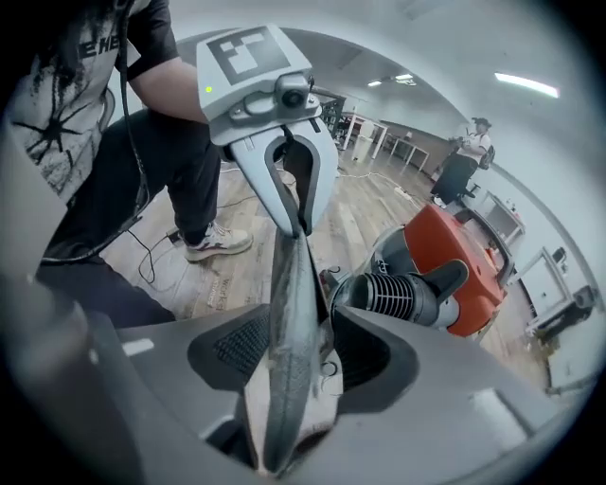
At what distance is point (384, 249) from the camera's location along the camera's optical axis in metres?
0.247

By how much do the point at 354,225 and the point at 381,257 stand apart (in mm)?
684

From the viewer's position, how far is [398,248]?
215 mm

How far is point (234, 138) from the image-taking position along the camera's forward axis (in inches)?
4.15

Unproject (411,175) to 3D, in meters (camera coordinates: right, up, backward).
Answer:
(2.575, 1.468, -2.794)

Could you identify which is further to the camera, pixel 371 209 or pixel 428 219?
pixel 371 209

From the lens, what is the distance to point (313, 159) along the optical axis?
0.128 metres

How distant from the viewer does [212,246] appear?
479mm

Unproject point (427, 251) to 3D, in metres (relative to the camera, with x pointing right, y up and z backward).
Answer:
(0.172, -0.020, -0.162)

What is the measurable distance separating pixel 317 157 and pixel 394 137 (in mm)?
6119

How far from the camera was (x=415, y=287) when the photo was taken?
0.414 ft

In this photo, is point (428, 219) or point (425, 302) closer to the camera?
point (425, 302)

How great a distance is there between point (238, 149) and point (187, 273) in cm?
56.4

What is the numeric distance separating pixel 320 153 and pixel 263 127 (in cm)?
5.9

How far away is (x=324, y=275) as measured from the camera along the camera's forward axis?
518 mm

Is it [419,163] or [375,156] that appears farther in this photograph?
[419,163]

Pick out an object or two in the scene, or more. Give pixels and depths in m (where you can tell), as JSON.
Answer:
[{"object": "inlet", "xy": [388, 296], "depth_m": 0.121}, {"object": "person", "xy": [464, 161]}]

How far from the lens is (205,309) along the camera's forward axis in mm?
391
